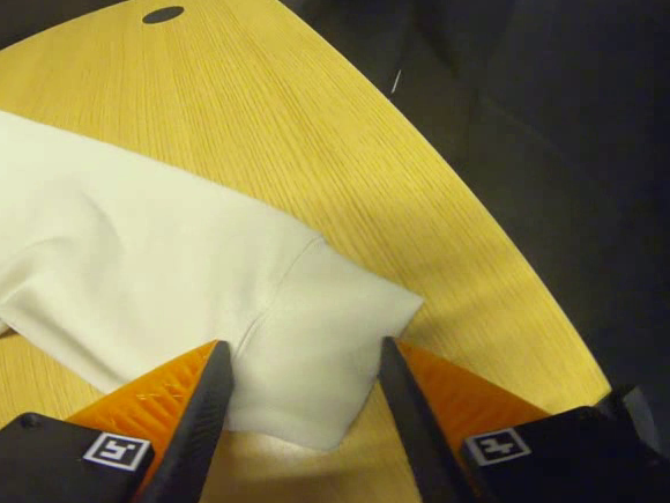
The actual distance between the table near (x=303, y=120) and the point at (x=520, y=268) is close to 16.9 cm.
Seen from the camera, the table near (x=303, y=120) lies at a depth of 22.9 cm.
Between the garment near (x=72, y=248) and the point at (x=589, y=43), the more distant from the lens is the point at (x=589, y=43).
